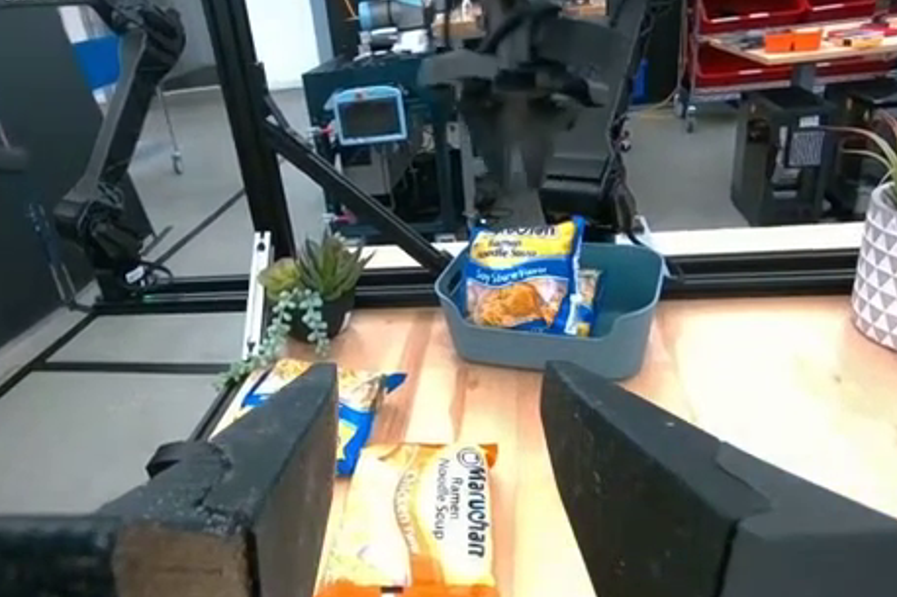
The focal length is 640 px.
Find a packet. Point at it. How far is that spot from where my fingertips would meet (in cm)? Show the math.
Where the fingertips would meet: at (438, 386), depth ~ 10.9 cm
Packet: at (410, 551), depth ~ 39.7 cm
Forward = object depth - fingertip depth = 39.7 - 10.9 = 28.8 cm
Right of the fingertips ~ 1.0 cm
Down from the fingertips ~ 15.3 cm
Total distance = sqrt(forward**2 + right**2 + down**2) = sqrt(28.8**2 + 1.0**2 + 15.3**2) = 32.6 cm
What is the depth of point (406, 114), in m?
2.637
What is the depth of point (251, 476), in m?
0.066
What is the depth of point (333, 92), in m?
2.658
